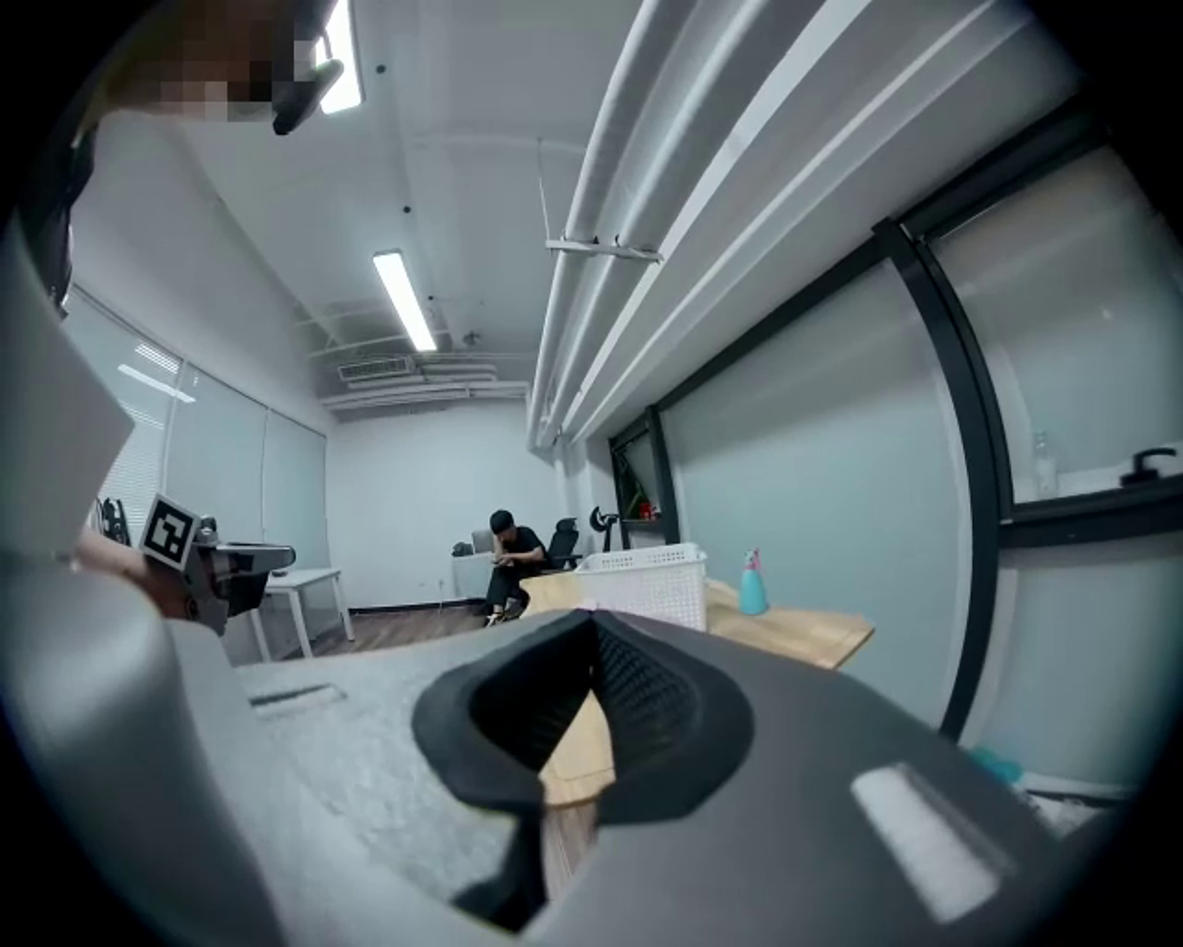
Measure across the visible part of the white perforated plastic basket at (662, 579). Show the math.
Real size ≈ 32.6 cm
Edge pixels: (581, 587), (703, 587)
Size in the image = 703 - 581 = 122 px
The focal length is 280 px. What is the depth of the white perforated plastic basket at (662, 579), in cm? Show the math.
Depth = focal length * real size / size in the image = 280 * 32.6 / 122 = 74.8 cm
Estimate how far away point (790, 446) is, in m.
1.07
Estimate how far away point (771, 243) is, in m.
0.62
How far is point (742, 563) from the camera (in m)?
1.41
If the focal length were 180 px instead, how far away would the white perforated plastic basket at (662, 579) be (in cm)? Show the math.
Depth = focal length * real size / size in the image = 180 * 32.6 / 122 = 48.1 cm
